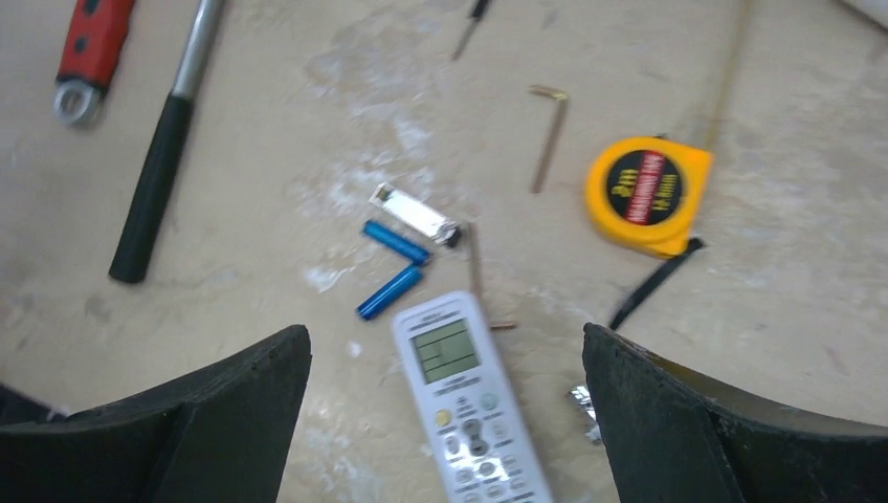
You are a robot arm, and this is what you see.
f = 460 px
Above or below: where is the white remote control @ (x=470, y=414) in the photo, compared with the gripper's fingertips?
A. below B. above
A.
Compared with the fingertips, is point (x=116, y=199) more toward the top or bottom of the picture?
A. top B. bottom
A.
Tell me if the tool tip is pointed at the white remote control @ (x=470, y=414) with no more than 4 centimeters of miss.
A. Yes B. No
B.
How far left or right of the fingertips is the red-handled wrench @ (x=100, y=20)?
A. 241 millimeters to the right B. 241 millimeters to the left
B.
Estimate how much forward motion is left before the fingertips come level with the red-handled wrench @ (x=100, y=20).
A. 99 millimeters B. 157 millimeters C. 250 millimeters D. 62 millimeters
C.
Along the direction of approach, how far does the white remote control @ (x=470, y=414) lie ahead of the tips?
17 millimeters.
